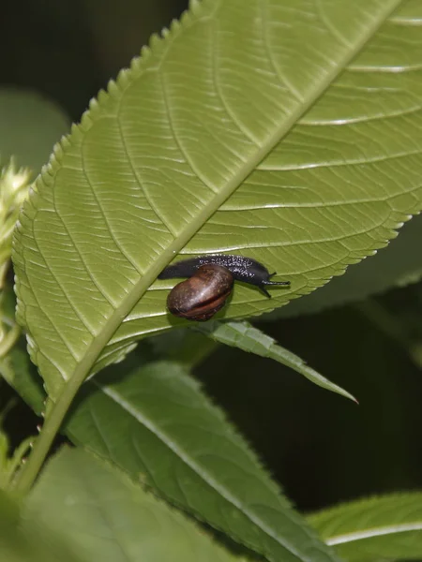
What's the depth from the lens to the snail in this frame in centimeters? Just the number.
28
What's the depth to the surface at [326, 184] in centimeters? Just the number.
24
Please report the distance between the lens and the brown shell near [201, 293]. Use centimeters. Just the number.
27
